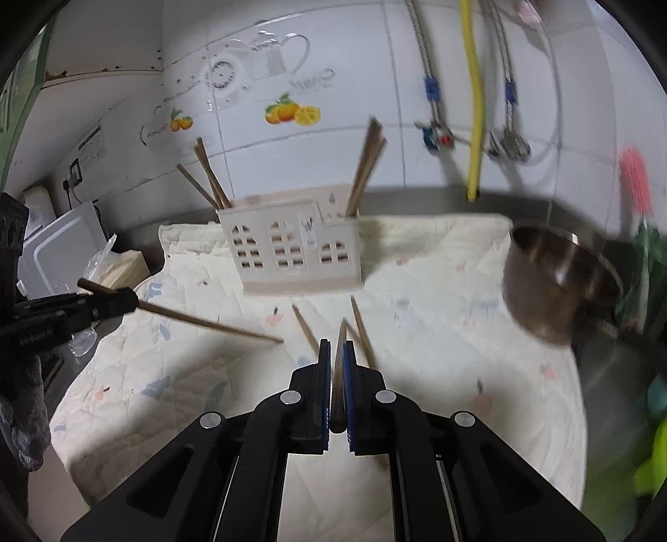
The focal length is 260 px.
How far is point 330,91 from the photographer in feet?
1.111

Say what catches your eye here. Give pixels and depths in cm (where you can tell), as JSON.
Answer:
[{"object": "steel pot", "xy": [559, 284]}, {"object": "cream utensil holder", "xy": [292, 257], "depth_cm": 34.8}]

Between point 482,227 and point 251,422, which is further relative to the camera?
point 482,227

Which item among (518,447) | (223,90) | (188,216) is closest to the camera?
(518,447)

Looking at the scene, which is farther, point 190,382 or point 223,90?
point 223,90

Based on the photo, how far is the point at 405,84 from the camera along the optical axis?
311 mm

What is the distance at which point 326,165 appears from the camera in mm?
417

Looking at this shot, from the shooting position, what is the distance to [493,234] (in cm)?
38.4

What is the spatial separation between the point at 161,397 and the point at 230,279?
0.827ft

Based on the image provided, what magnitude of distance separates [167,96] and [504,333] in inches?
28.59

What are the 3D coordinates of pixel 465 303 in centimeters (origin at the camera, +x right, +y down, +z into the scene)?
(18.0, 2.6, 31.3)

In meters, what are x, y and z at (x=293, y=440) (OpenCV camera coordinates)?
(-0.012, 0.047, 0.066)

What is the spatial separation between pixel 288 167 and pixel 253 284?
0.221 metres

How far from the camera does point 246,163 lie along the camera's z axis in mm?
432

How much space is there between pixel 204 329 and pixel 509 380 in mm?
392

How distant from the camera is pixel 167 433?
0.197m

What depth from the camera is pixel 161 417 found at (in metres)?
0.213

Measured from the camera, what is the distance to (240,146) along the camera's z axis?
0.412m
